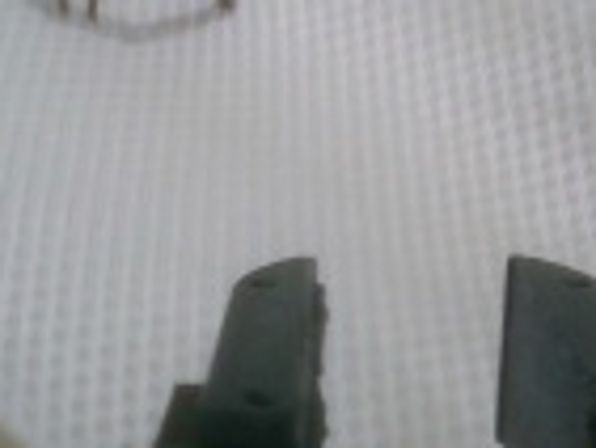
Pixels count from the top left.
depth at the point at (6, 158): 19.7 centimeters.
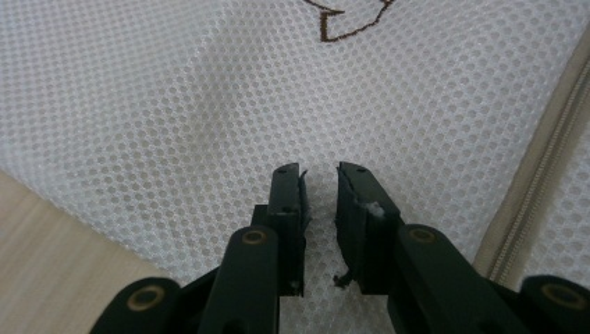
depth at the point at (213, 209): 12.8 centimeters.
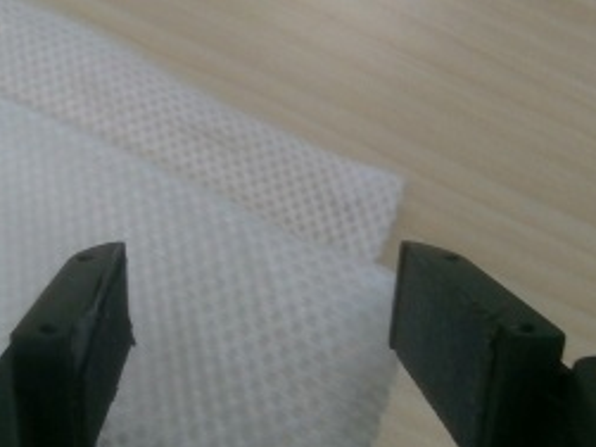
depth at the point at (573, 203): 20.2 centimeters.
